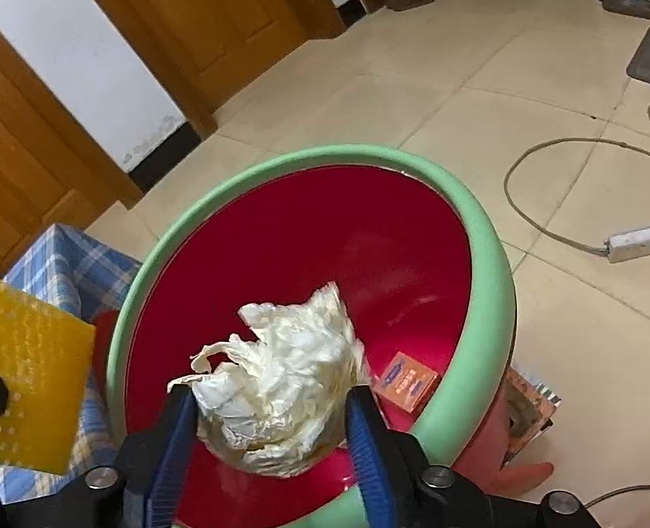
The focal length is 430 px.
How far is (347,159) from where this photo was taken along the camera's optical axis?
0.848 ft

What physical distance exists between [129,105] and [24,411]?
1721 mm

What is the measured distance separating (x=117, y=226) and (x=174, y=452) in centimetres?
179.6

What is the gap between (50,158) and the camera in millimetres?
1576

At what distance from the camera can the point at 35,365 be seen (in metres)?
0.143

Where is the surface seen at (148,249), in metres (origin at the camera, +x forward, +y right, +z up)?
(1.417, -0.620, 0.056)

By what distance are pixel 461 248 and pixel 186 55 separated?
1.981 m

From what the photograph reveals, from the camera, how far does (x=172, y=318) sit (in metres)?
0.297

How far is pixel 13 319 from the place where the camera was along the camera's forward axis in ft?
0.460

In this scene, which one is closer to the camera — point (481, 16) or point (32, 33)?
point (32, 33)

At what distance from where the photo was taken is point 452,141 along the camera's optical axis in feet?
3.573

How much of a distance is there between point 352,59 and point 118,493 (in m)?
1.900

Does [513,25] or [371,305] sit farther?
[513,25]

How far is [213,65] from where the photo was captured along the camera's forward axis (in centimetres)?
189.4

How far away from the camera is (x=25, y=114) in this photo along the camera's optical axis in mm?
1419

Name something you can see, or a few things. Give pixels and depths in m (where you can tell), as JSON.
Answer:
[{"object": "crumpled cream paper wad", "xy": [285, 387], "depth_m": 0.119}, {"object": "power strip", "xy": [647, 242]}, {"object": "orange card", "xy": [406, 382], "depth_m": 0.371}]

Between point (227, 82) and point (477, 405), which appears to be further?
point (227, 82)

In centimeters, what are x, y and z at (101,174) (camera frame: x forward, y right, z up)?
(159.3, -92.7, 39.1)
